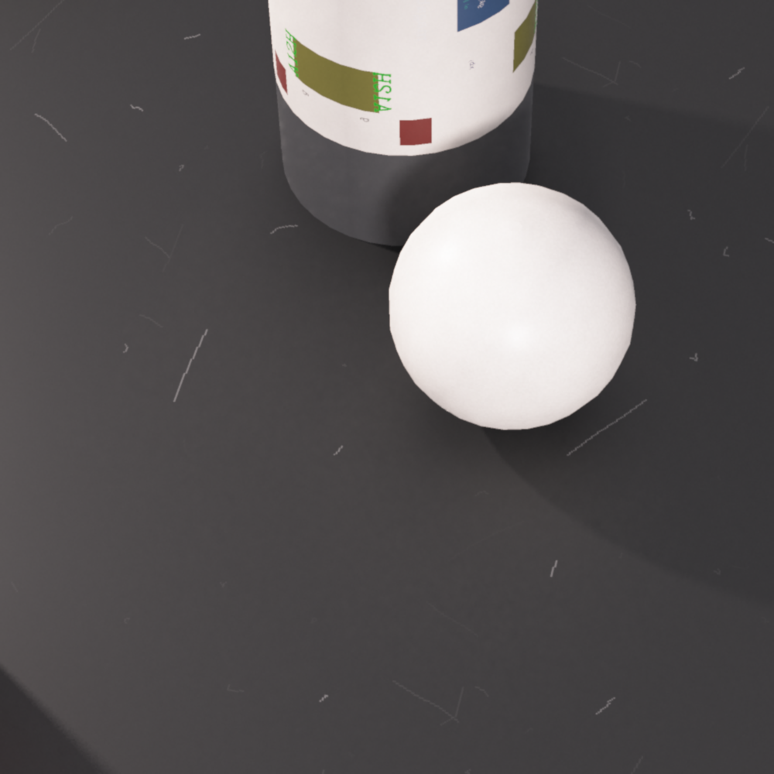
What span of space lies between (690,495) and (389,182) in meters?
0.124

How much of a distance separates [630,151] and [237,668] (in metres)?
0.211

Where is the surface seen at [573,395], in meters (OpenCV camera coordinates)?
(0.049, 0.002, 0.585)

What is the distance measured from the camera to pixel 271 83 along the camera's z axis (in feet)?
2.292

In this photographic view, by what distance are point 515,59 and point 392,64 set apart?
0.041 meters

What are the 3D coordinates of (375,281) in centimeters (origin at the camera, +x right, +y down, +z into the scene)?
(-0.4, -3.1, 65.1)

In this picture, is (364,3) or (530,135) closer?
(364,3)

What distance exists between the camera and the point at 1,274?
655 millimetres

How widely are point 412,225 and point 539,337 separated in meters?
0.093

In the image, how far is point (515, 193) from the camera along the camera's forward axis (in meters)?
0.585

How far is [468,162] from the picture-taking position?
2.084ft

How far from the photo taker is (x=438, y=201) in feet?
2.112

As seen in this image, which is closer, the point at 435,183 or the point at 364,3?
the point at 364,3

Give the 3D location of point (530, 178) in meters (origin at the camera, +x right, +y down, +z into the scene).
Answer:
(0.044, -0.063, 0.673)

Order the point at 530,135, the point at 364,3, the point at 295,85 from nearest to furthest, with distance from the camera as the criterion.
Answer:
the point at 364,3 → the point at 295,85 → the point at 530,135

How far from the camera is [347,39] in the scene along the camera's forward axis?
593 millimetres

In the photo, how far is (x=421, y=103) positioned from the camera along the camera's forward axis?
609 mm

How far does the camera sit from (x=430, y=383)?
23.17 inches

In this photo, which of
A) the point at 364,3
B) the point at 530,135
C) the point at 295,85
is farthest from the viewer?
the point at 530,135

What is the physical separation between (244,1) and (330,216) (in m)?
0.101

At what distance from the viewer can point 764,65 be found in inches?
27.52

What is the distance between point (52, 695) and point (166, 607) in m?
0.038

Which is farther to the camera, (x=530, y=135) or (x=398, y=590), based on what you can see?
(x=530, y=135)
